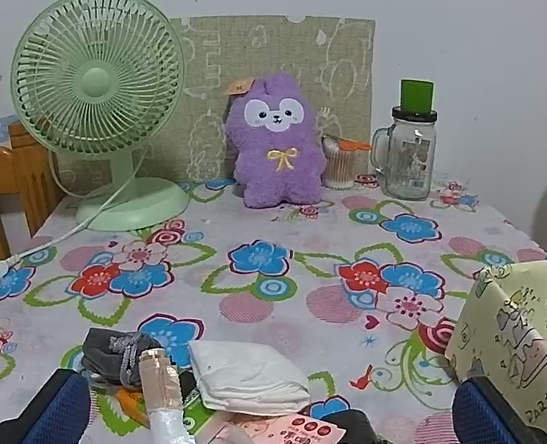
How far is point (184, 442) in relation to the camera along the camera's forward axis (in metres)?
0.234

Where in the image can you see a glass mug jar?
[408,155]

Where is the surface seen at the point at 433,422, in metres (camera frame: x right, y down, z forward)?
(0.118, 0.145, 0.285)

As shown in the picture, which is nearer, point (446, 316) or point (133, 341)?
point (133, 341)

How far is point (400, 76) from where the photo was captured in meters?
0.743

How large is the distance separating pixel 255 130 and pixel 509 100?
1.750ft

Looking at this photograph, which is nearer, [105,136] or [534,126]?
[105,136]

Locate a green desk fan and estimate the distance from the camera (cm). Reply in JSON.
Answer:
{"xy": [99, 104], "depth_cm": 47.6}

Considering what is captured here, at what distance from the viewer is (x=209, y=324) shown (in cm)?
39.8

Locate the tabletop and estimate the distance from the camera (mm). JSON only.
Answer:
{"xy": [265, 277], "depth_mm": 477}

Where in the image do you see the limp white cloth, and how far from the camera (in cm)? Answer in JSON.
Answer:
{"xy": [247, 376], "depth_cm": 27.8}

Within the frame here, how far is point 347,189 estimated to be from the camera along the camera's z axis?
72.3cm

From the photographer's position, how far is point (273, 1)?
665 millimetres

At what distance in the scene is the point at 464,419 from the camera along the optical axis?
0.096 m

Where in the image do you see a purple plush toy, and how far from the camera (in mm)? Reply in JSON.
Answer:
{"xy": [276, 141], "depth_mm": 639}

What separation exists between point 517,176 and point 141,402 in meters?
0.878

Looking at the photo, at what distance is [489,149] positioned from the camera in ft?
2.691

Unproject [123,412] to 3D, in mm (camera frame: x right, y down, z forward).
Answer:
(-113, 142, 296)

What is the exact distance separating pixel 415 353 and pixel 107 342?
0.251 meters

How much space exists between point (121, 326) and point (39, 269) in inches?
6.99

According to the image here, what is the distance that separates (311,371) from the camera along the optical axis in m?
0.341

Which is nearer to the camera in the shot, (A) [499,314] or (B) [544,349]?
(B) [544,349]
